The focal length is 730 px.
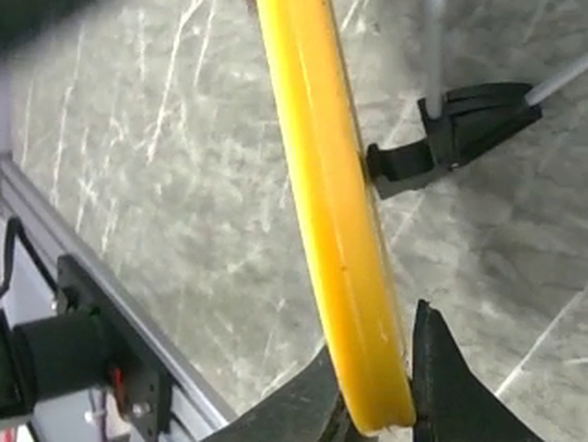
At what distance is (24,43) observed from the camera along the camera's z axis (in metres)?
0.168

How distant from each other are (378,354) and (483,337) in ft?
0.676

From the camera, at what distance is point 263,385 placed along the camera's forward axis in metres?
0.427

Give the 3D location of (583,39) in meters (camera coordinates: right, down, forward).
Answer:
(0.092, -0.058, 0.221)

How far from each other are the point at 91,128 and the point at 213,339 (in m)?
0.215

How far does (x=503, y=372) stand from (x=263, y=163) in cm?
17.8

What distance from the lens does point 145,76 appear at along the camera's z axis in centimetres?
49.8

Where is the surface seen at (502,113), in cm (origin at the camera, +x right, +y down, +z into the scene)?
(7.0, -3.7, 24.0)

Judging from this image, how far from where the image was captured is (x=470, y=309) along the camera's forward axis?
0.280 m

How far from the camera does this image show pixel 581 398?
9.47 inches

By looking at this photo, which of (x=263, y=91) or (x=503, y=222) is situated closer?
(x=503, y=222)

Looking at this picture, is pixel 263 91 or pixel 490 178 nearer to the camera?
pixel 490 178

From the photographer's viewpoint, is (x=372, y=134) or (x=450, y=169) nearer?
(x=450, y=169)

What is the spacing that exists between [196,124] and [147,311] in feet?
0.562

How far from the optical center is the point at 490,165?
0.261 m

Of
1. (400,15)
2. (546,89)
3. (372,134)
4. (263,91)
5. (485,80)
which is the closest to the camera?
(546,89)

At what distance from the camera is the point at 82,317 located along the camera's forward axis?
1.953ft

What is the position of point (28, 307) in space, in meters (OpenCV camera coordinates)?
(-0.266, 0.089, 0.798)

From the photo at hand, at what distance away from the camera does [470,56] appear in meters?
0.262

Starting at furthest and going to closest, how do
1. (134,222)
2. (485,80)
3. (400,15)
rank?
(134,222) → (400,15) → (485,80)

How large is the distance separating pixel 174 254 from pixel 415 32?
0.268 meters

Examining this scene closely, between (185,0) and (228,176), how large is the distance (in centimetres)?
10.5

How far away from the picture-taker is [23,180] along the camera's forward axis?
757 millimetres
